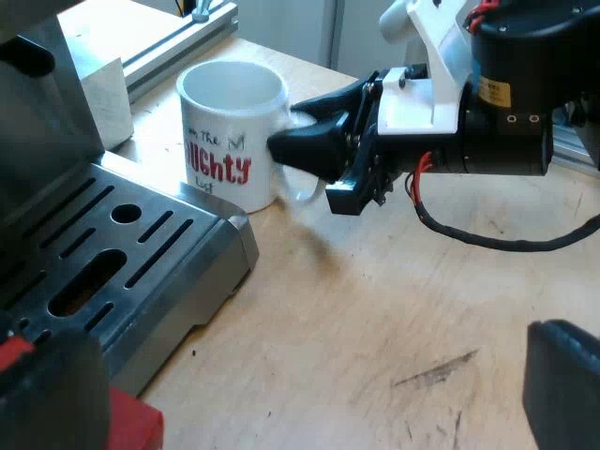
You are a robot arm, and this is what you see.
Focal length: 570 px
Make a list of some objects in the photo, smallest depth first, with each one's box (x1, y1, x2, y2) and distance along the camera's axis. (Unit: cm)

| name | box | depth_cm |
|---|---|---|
| red object | [106, 388, 164, 450] | 13.4 |
| red object | [0, 337, 34, 371] | 14.4 |
| metal espresso machine | [0, 0, 258, 442] | 35.2 |

